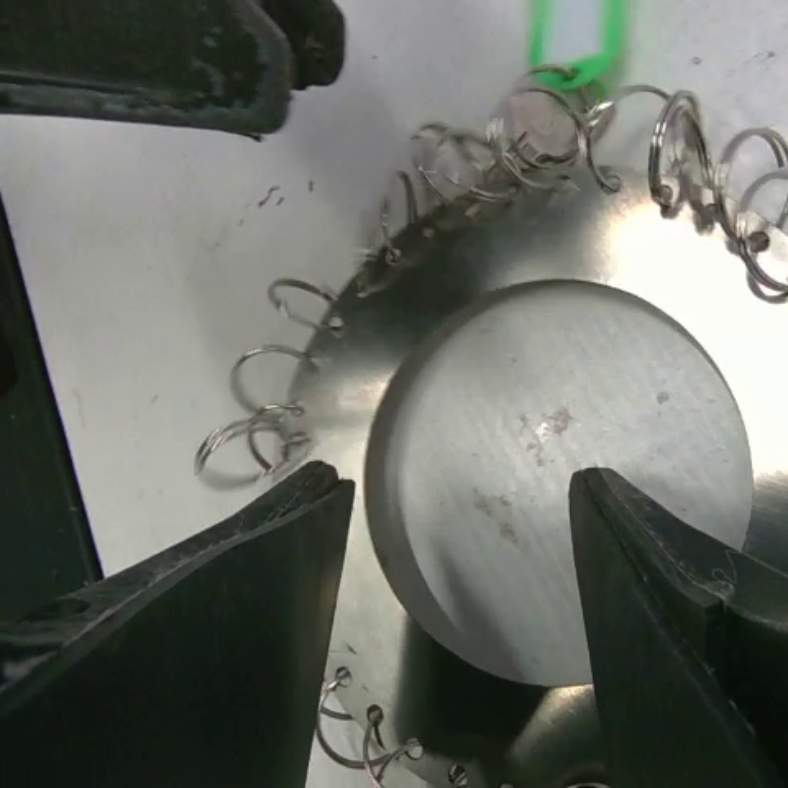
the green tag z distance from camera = 0.17 m
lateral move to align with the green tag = right by 0.03 m
